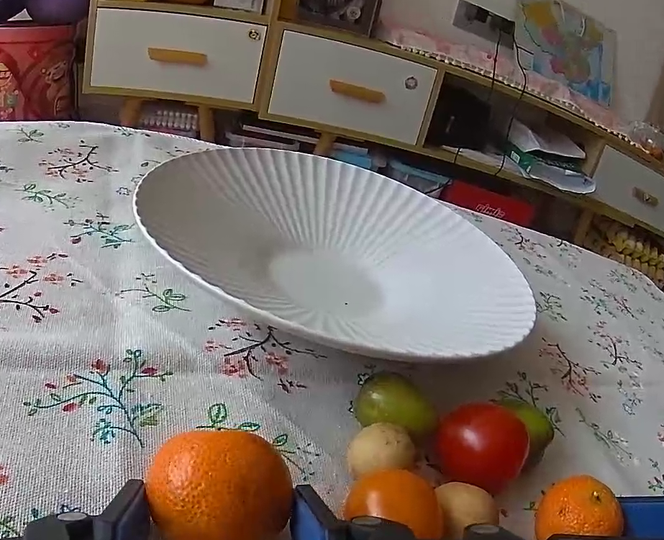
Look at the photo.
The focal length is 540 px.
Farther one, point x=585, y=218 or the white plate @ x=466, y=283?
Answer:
point x=585, y=218
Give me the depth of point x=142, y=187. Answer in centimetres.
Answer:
25.1 centimetres
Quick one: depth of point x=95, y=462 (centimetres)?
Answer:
15.5 centimetres
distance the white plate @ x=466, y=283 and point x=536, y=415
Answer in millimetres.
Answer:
100 millimetres
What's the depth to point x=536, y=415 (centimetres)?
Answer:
21.6 centimetres
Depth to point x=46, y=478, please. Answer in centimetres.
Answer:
14.3 centimetres
